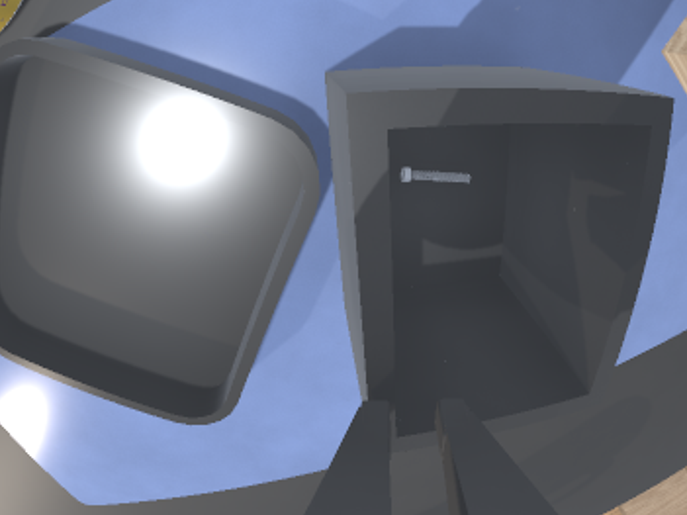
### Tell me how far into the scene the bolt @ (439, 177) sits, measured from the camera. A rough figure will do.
I'd estimate 18cm.

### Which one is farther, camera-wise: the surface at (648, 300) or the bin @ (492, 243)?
the surface at (648, 300)

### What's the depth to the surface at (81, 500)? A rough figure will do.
Looks like 27cm.

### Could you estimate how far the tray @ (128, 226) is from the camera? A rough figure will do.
Somewhere near 18cm.

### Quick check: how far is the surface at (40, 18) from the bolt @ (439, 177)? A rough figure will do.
About 19cm, straight-line.

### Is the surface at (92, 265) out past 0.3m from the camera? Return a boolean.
False

